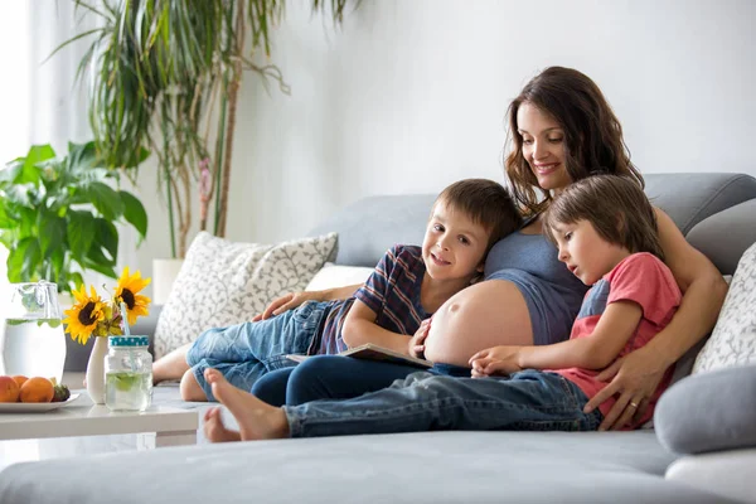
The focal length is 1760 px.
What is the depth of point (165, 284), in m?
5.349
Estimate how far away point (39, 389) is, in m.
3.211
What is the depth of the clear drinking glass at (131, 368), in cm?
319.8
